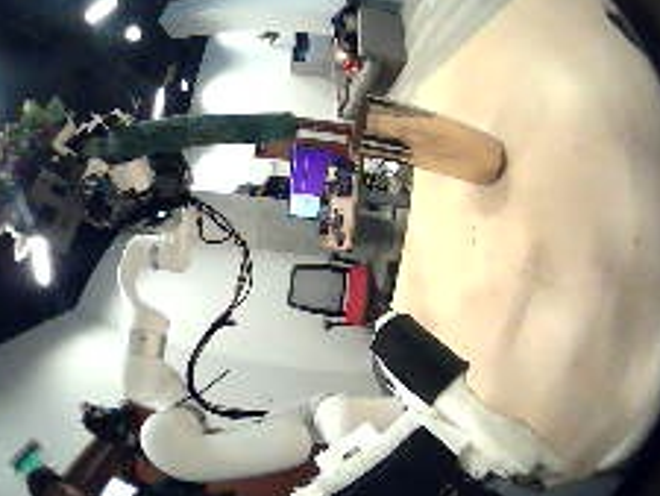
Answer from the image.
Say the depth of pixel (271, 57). I'd say 3576 mm.
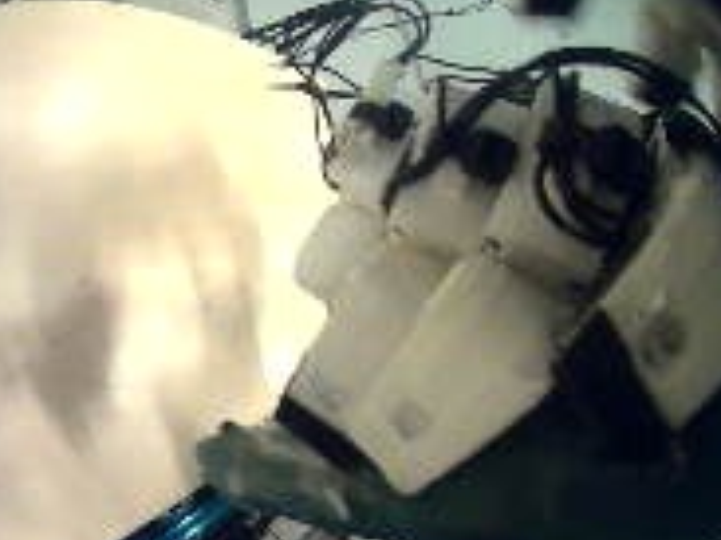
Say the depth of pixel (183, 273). I'd say 354 mm.
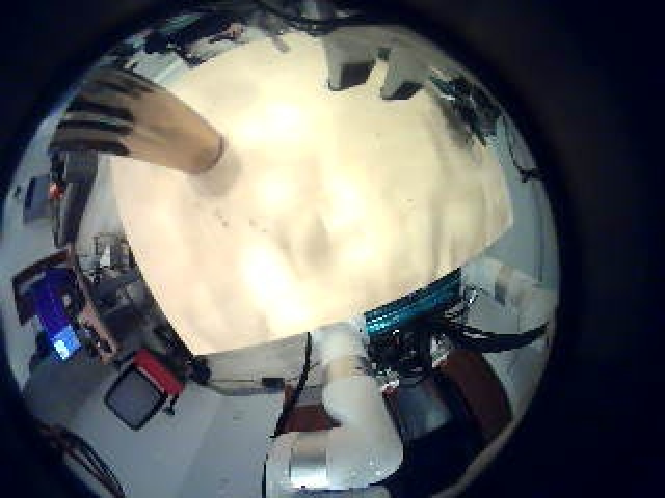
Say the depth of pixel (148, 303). I'd say 1325 mm.
